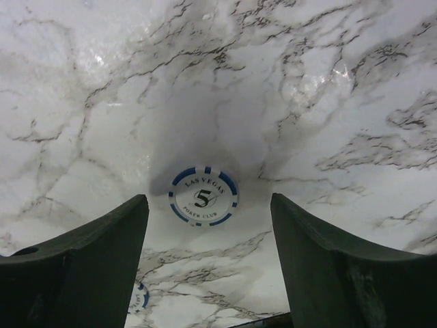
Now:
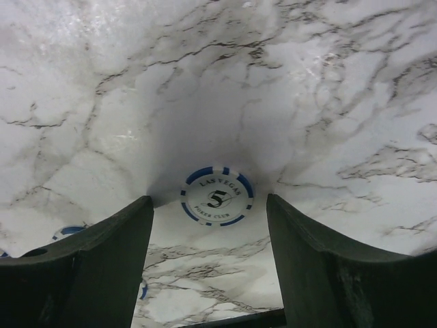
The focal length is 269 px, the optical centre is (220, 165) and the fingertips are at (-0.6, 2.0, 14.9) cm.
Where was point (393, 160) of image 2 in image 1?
[368, 149]
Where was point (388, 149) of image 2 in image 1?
[361, 138]
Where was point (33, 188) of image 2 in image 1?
[37, 198]
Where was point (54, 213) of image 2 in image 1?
[57, 222]
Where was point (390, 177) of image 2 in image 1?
[369, 166]
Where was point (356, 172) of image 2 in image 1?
[333, 163]
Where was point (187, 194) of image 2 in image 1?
[175, 195]
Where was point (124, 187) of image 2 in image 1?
[117, 192]
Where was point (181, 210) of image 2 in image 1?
[171, 211]
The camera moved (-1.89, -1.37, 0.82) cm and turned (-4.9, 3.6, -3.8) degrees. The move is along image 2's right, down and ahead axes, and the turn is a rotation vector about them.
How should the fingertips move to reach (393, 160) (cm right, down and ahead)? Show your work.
In image 1: (368, 149)
Lens distortion: small
With the camera's turn undone = (368, 149) rotated by (4.9, -3.6, 3.8) degrees = (349, 136)
Parallax in x = 349 − 393 = -44 px
Pixels from centre = 349 − 220 = 129 px
Depth = (focal length × move right − pixels from centre × move ahead) ÷ parallax = (269 × (-1.89) − 129 × 0.82) ÷ (-44) = (-508.41 − 105.78) ÷ (-44) = -614.19 ÷ (-44) = 14.0 cm
Right of the camera = (x − centre x) × depth ÷ focal length = (393 − 220) × 14.0 ÷ 269 = 9.0 cm
Down from the camera = (y − centre y) × depth ÷ focal length = (160 − 165) × 14.0 ÷ 269 = -0.3 cm
Offset = (right, down, depth) − fingertips = (9.0, -0.3, 14.0) − (-0.6, 2.0, 14.9) = (9.6, -2.3, -0.9) cm
Between the fingers? no
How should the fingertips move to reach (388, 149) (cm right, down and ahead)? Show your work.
In image 1: (361, 138)
Lens distortion: small
With the camera's turn undone = (361, 138) rotated by (4.9, -3.6, 3.8) degrees = (344, 124)
Parallax in x = 344 − 388 = -44 px
Pixels from centre = 344 − 220 = 124 px
Depth = (focal length × move right − pixels from centre × move ahead) ÷ parallax = (269 × (-1.89) − 124 × 0.82) ÷ (-44) = (-508.41 − 101.68) ÷ (-44) = -610.09 ÷ (-44) = 13.9 cm
Right of the camera = (x − centre x) × depth ÷ focal length = (388 − 220) × 13.9 ÷ 269 = 8.7 cm
Down from the camera = (y − centre y) × depth ÷ focal length = (149 − 165) × 13.9 ÷ 269 = -0.8 cm
Offset = (right, down, depth) − fingertips = (8.7, -0.8, 13.9) − (-0.6, 2.0, 14.9) = (9.3, -2.8, -1.0) cm
Between the fingers? no
